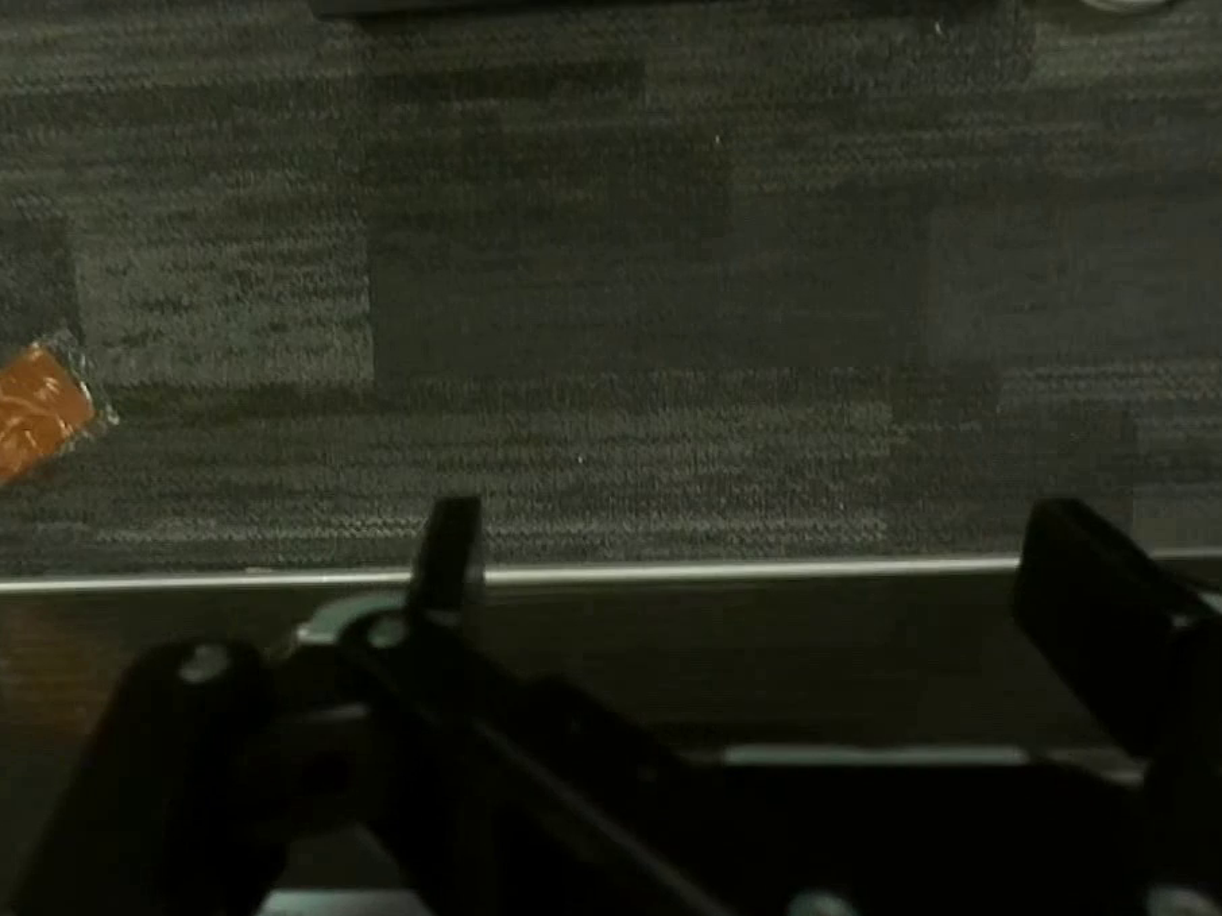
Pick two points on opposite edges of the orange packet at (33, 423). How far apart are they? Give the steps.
Actual size: about 11.0 cm
Opposite edges: (1, 365), (52, 458)
Size in the image = sqrt((52 - 1)^2 + (458 - 365)^2) = 106 px
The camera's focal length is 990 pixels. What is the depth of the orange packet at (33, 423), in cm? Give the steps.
Distance from the camera = focal length * actual size / size in the image = 990 * 11.0 / 106 = 102.7 cm
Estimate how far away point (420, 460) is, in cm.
99.4
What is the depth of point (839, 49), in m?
0.915
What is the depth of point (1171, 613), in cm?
12.6
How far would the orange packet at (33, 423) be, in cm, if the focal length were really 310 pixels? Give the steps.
Distance from the camera = focal length * actual size / size in the image = 310 * 11.0 / 106 = 32.2 cm
